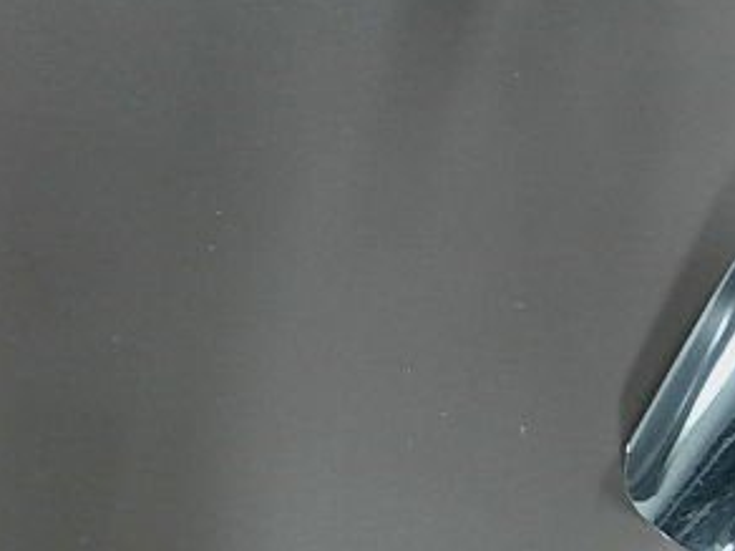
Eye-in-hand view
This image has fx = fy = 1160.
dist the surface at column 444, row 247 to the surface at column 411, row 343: 34 mm
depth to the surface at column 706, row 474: 377 mm
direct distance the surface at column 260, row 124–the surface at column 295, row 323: 67 mm
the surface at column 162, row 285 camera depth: 389 mm
